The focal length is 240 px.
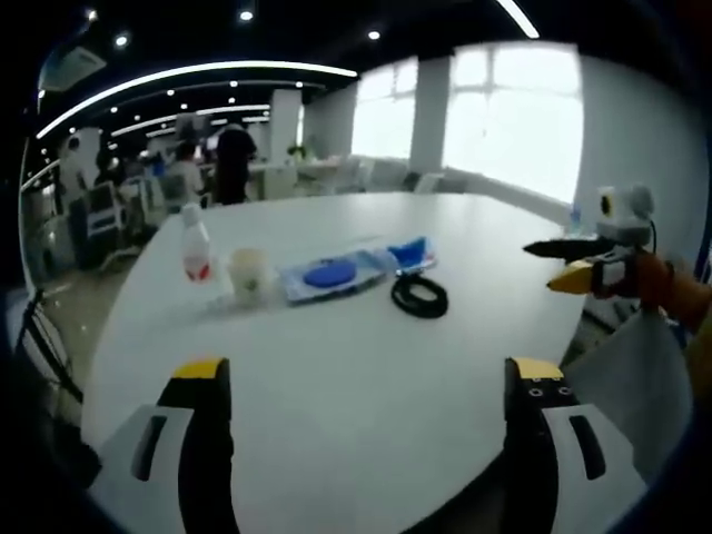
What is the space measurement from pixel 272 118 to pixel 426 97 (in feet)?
12.34

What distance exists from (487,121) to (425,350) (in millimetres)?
2766

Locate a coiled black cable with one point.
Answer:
[419,296]

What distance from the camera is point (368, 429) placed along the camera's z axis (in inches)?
7.82

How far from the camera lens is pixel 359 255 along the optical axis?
1.679 feet

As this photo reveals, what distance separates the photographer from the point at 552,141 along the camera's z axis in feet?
4.97

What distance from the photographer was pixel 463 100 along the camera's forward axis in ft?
7.31

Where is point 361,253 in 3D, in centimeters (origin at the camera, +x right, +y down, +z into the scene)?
(-1.0, -1.7, 51.5)

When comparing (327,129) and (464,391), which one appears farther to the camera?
(327,129)

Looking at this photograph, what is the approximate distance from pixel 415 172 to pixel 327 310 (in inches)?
102.75

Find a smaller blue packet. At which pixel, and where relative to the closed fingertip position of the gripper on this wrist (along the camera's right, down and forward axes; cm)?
[411,253], offset (11.0, -6.9, 42.9)

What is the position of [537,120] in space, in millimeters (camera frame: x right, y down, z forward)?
(1713, -1394, 1567)

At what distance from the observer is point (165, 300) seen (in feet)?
1.06

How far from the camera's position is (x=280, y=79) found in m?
3.79

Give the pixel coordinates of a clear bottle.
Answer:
[196,249]

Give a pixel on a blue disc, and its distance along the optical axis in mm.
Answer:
(330, 274), 454 mm

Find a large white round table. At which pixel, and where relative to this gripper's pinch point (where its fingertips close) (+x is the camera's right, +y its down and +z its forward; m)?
(367, 378), offset (0.005, 0.093, 0.138)

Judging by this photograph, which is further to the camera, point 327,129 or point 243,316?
point 327,129

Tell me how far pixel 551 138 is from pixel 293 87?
5.41 m

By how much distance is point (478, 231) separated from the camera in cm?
86.1

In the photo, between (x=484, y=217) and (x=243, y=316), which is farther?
(x=484, y=217)

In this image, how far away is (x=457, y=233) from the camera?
32.05 inches

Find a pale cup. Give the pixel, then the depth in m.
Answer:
(247,274), 0.330 m
